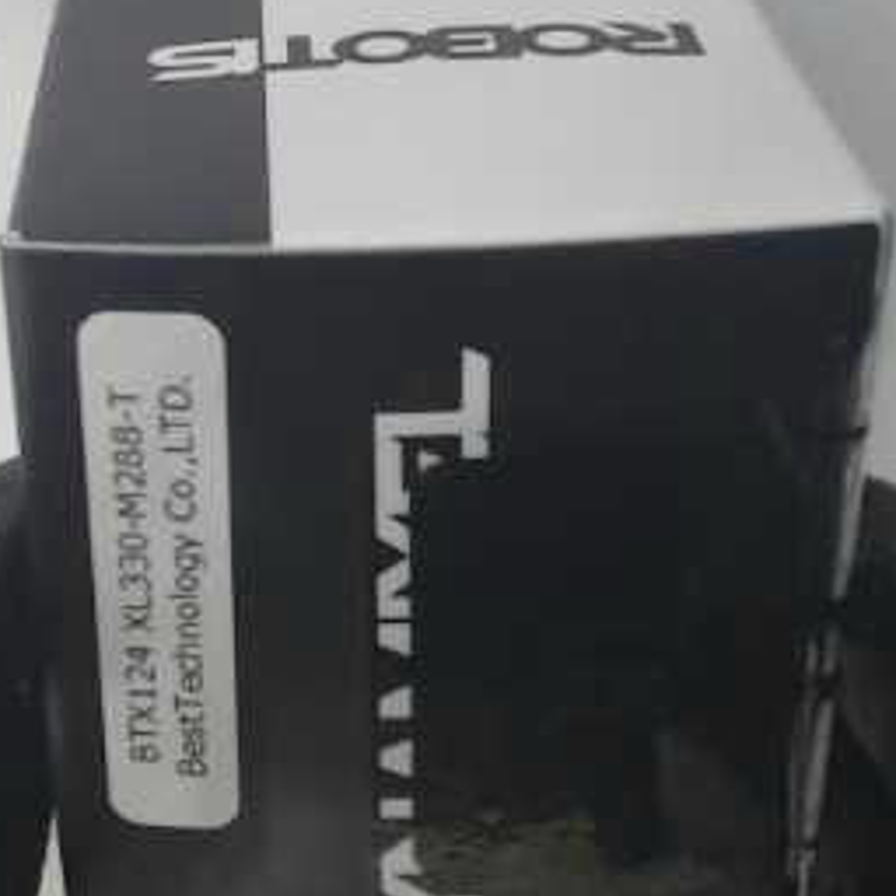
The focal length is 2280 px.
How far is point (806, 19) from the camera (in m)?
0.170
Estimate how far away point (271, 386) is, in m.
0.120
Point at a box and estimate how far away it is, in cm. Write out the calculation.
Position in the image: (439, 271)
Edge pixels: (29, 512), (851, 490)
Apparent span = √((851 − 29)² + (512 − 490)²) = 822 px
Physical span ≈ 4.5 cm
Depth = focal length × physical span / apparent span = 2280 × 4.5 / 822 = 12.5 cm
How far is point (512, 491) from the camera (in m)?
0.124
